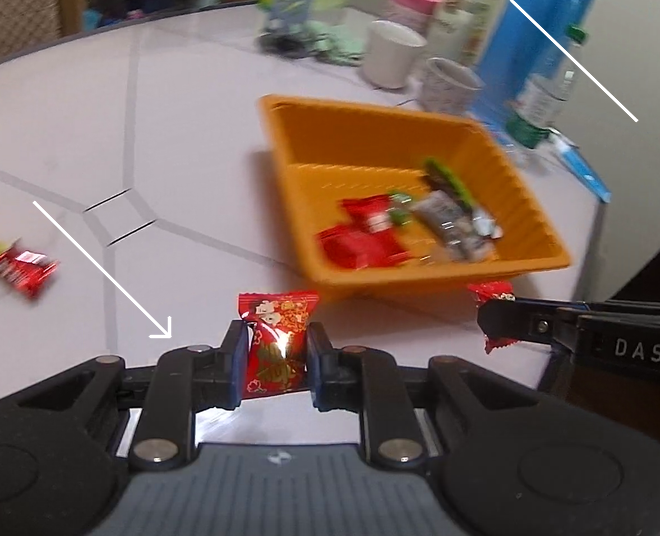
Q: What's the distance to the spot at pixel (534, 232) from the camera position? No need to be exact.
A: 40 cm.
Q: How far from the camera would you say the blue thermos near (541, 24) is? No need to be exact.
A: 47 cm.
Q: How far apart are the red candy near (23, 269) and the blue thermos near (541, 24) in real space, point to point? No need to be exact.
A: 67 cm.
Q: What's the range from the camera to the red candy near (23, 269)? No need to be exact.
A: 25 cm.
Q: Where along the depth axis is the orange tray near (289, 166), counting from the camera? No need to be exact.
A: 32 cm.
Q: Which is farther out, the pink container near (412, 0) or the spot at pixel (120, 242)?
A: The pink container near (412, 0).
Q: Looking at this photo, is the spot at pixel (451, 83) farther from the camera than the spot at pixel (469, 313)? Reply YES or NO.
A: YES.
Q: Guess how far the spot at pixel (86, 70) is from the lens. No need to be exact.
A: 43 cm.
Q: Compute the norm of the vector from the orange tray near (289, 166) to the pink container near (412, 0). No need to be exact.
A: 47 cm.
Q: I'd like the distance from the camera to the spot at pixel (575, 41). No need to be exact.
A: 43 cm.
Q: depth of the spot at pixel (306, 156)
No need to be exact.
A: 42 cm.
